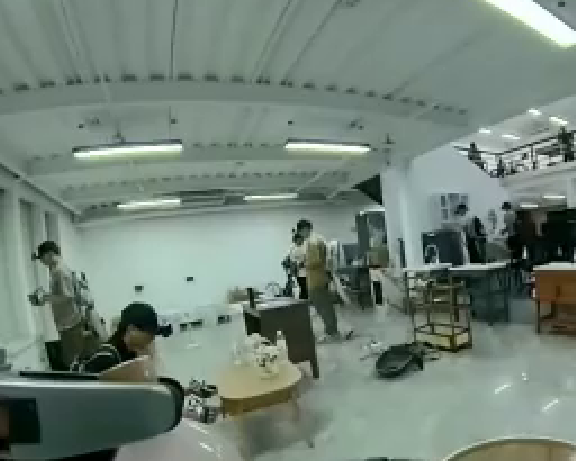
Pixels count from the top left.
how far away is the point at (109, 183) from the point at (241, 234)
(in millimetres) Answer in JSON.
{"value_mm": 2372}
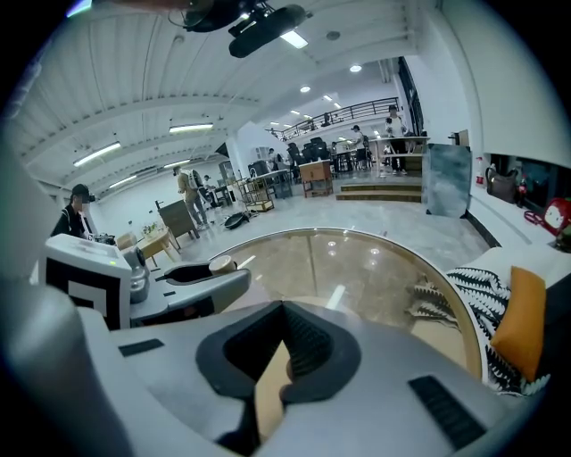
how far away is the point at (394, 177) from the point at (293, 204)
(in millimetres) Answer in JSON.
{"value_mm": 2039}
